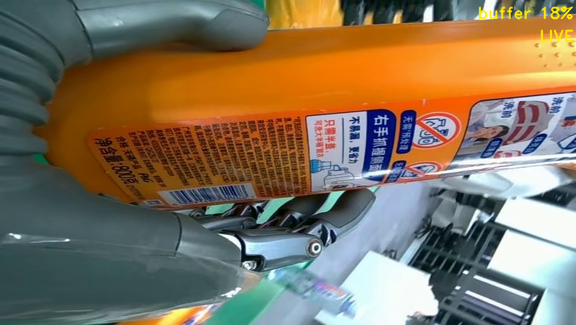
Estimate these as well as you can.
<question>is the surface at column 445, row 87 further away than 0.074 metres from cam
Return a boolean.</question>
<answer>true</answer>
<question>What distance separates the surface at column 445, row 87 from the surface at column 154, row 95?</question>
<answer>Around 0.097 metres, point to point.</answer>
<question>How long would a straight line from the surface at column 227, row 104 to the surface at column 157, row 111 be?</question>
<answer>Around 0.023 metres.</answer>
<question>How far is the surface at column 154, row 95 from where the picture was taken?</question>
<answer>The camera is 0.099 metres from the surface at column 154, row 95.</answer>
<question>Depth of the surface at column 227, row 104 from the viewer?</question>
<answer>0.101 metres, roughly.</answer>
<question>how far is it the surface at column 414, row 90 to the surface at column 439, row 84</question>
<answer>They're about 0.009 metres apart.</answer>
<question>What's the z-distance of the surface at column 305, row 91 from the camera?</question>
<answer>Roughly 0.101 metres from the viewpoint.</answer>
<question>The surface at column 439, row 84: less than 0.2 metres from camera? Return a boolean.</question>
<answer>true</answer>
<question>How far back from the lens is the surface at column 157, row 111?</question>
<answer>Somewhere near 0.100 metres.</answer>
